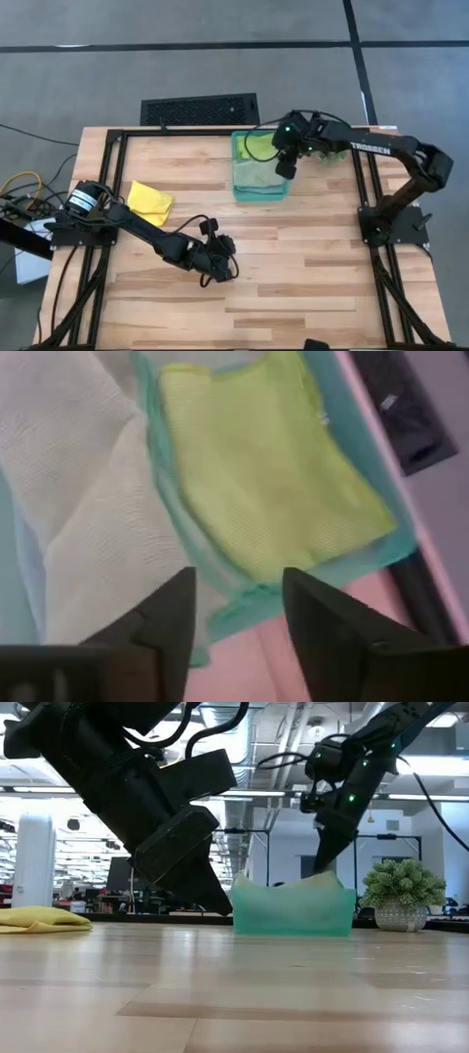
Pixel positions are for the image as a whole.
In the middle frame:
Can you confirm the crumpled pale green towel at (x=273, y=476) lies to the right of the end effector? Yes
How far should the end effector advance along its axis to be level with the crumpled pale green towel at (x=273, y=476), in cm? ~9.6 centimeters
